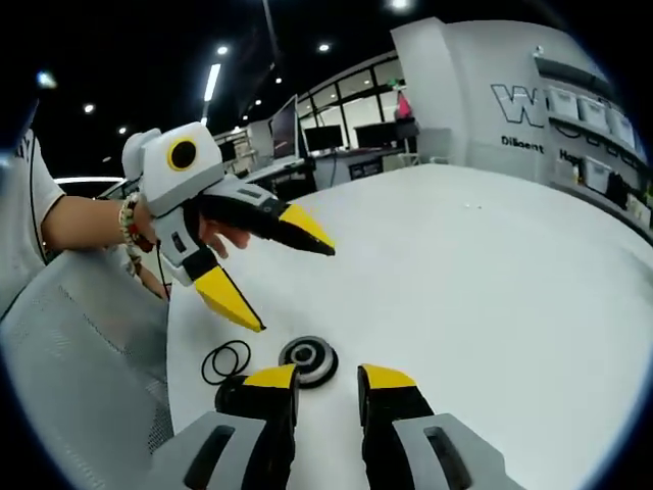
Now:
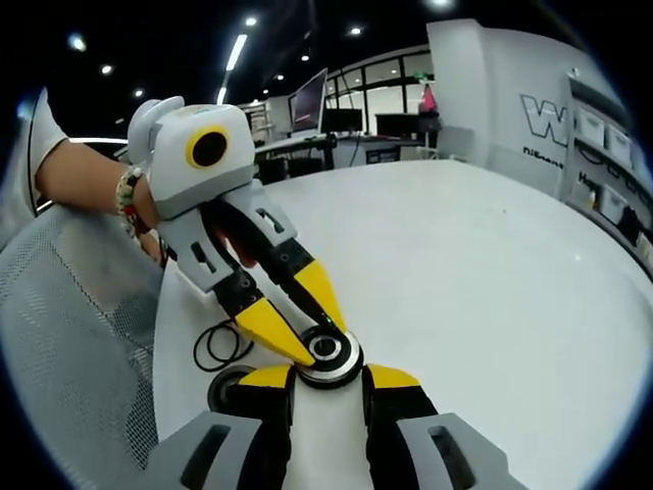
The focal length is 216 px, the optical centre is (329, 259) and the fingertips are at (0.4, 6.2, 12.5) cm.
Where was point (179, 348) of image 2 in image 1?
[189, 368]
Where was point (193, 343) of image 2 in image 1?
[201, 363]
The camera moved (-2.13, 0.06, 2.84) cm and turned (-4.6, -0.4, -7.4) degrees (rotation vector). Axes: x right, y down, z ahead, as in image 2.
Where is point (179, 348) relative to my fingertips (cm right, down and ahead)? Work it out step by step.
Same point in image 1: (189, 368)
Lens distortion: too large to triangulate
Estimated depth ~ 14.1 cm
Right of the camera ~ -12.9 cm
Down from the camera ~ 7.6 cm
Offset = (right, down, depth) - fingertips = (-12.9, 7.6, 14.1) - (0.4, 6.2, 12.5) = (-13.3, 1.4, 1.6) cm
Between the fingers? no
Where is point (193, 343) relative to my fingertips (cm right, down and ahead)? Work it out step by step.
Same point in image 1: (201, 363)
Lens distortion: too large to triangulate
Estimated depth ~ 14.7 cm
Right of the camera ~ -11.5 cm
Down from the camera ~ 7.1 cm
Offset = (right, down, depth) - fingertips = (-11.5, 7.1, 14.7) - (0.4, 6.2, 12.5) = (-11.9, 0.9, 2.2) cm
Between the fingers? no
